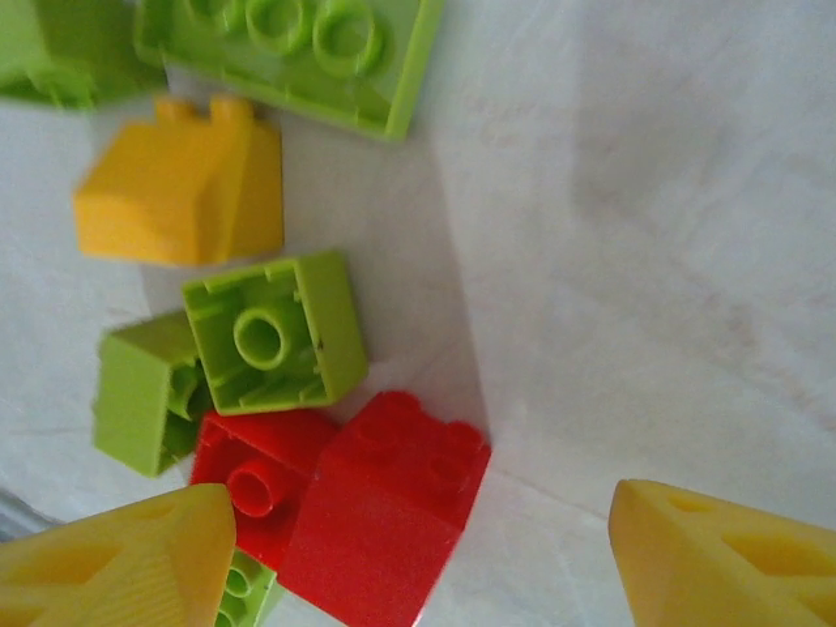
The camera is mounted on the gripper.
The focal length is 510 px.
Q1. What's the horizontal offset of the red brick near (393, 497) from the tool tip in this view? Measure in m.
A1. The left/right displacement of the red brick near (393, 497) relative to the tool tip is 0.005 m left.

